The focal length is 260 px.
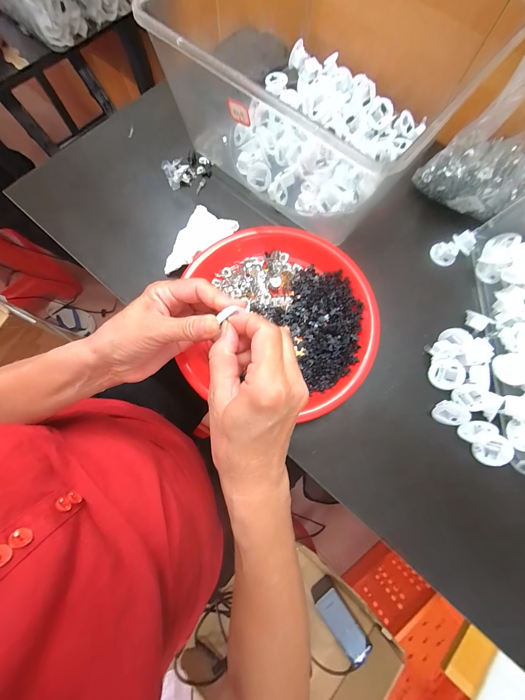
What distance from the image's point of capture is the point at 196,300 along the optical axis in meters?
0.228

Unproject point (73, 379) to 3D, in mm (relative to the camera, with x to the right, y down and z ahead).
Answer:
(-166, 26, 229)

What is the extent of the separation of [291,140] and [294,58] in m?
0.151

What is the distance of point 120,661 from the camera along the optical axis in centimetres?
17.3

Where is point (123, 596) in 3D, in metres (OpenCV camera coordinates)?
(-0.110, 0.195, 0.207)

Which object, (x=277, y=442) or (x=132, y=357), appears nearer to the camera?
(x=277, y=442)

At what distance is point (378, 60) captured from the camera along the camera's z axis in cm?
39.4

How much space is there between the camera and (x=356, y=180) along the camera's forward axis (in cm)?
35.0

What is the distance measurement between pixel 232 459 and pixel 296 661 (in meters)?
0.161

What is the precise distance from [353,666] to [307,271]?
2.525 ft

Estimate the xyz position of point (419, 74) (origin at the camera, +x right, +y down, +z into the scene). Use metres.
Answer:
(0.230, -0.404, 0.383)

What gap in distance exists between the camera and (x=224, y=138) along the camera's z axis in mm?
373

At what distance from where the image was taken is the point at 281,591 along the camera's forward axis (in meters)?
0.190

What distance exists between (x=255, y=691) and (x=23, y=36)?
91.4 centimetres

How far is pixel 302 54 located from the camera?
0.391 metres

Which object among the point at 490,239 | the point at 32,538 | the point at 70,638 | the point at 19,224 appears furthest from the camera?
the point at 19,224

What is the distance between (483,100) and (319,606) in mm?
857

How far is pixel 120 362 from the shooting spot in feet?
0.699

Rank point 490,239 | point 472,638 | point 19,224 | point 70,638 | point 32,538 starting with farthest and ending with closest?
point 19,224
point 472,638
point 490,239
point 32,538
point 70,638

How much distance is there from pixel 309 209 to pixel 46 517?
41.9 centimetres

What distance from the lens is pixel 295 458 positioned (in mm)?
283

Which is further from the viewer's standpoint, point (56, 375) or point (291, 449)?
point (291, 449)

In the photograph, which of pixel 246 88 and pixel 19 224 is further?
pixel 19 224
